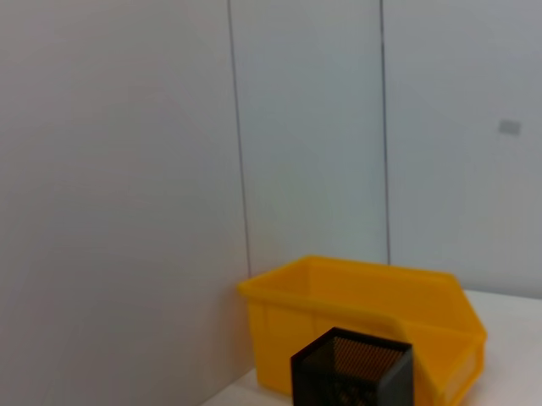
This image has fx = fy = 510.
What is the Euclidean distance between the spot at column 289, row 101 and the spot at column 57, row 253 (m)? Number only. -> 0.372
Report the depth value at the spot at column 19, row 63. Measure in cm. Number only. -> 39.1
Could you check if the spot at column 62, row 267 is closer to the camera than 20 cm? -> No.
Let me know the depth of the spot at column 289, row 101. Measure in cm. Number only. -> 68.0
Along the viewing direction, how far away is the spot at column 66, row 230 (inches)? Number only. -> 16.7
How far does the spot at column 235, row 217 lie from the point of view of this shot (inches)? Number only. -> 23.5
